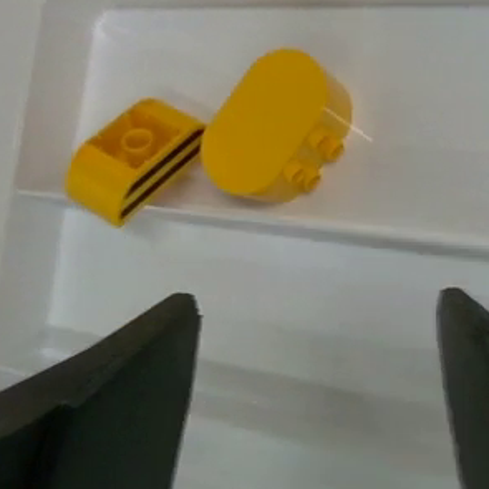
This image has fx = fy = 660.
Width of the yellow studded plastic brick at column 150, row 145 please.
About 3.6cm, judging by the image.
how long is the thing, the yellow studded plastic brick at column 150, row 145
Estimated 5.8cm.
